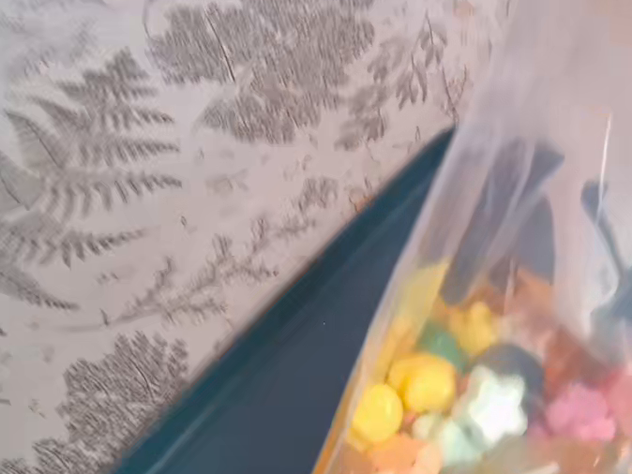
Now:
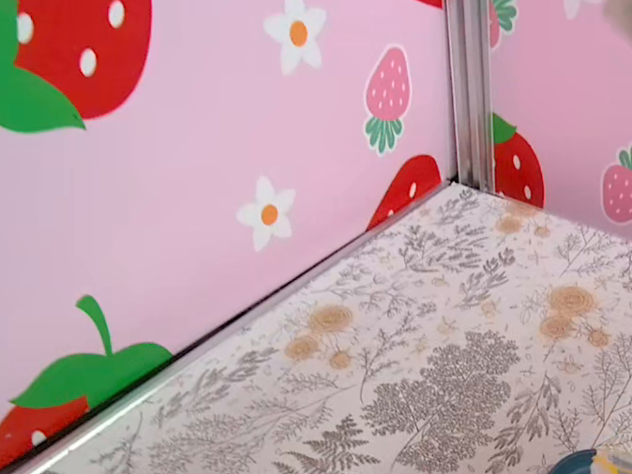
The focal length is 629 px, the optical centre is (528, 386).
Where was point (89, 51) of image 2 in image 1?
out of view
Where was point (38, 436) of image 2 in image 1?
out of view
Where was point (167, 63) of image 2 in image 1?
out of view
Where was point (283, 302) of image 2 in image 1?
out of view
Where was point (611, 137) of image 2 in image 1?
out of view
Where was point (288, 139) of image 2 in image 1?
out of view
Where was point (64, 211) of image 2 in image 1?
out of view
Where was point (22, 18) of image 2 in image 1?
out of view
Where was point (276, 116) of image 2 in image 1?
out of view
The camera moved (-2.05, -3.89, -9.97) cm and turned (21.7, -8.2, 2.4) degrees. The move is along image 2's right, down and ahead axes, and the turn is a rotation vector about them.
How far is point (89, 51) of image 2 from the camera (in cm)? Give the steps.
Match in image 1: out of view, so can't triangulate
Estimated depth ≈ 41.1 cm
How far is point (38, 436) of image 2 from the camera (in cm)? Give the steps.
Match in image 1: out of view, so can't triangulate
Estimated depth ≈ 46.1 cm
